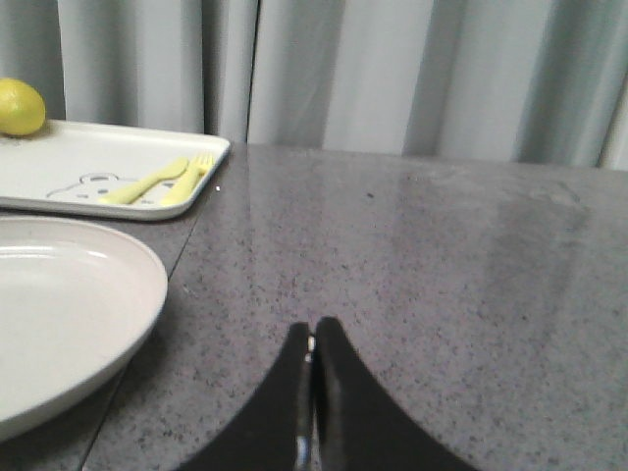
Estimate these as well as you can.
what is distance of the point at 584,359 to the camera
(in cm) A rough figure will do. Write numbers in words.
twenty-nine centimetres
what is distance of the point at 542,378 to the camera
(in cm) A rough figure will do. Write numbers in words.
twenty-seven centimetres
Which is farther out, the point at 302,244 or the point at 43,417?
the point at 302,244
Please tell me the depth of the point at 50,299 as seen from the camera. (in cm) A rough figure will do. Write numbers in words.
twenty-nine centimetres
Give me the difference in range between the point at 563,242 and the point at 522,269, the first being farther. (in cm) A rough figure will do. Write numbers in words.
six centimetres
